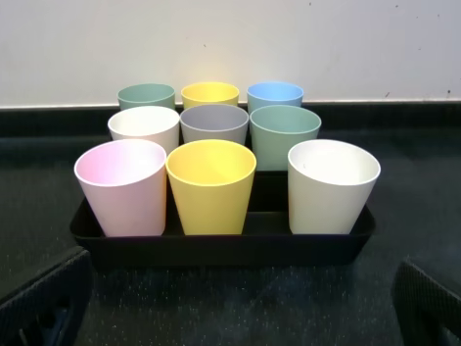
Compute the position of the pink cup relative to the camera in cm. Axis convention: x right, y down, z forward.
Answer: (-9.6, -0.7, 29.0)
